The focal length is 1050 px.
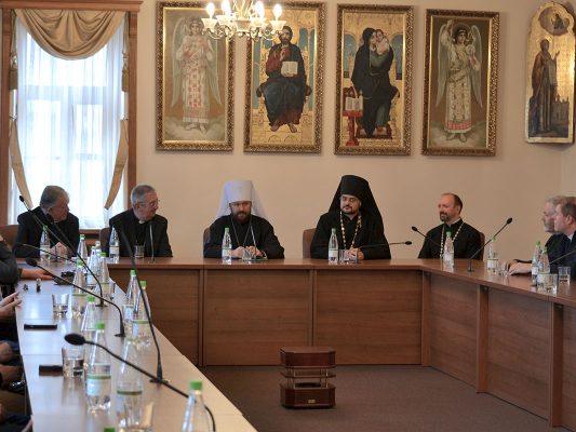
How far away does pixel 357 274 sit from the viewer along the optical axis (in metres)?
8.18

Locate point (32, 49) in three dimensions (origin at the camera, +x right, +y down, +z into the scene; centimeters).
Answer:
(-249, -163, 1023)

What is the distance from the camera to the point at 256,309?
8.07 meters

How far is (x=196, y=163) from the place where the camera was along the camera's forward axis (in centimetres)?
1056

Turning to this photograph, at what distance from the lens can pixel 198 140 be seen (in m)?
10.5

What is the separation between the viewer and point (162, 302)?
8002 millimetres

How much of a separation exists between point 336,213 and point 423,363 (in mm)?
1675

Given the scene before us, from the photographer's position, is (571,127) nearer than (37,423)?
No

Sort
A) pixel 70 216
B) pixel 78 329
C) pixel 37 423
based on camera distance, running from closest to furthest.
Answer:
pixel 37 423 → pixel 78 329 → pixel 70 216

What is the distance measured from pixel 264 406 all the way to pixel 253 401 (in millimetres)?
155

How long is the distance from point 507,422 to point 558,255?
2154 mm

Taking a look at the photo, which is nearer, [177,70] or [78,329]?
[78,329]

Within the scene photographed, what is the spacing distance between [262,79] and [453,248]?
105 inches

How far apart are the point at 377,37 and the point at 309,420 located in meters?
5.45

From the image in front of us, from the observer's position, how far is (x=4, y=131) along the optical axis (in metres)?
10.2

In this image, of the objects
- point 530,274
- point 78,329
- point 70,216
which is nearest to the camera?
point 78,329

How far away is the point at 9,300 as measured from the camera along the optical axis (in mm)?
6056

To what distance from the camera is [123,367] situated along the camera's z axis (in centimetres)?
353

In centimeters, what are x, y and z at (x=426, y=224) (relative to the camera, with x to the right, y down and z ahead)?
(145, 9, 1101)

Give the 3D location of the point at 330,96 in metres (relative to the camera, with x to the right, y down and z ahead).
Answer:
(0.43, -1.22, 10.73)

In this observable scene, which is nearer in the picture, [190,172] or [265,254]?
[265,254]

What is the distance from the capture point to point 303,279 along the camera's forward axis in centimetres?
813

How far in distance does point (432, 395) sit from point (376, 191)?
4135 millimetres
